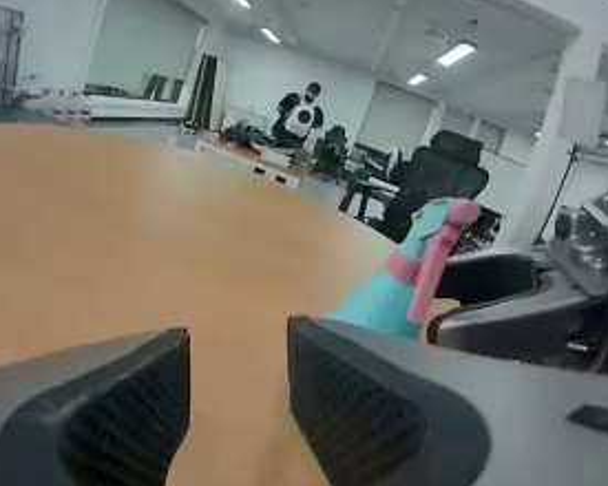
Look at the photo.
- bottle in view: yes
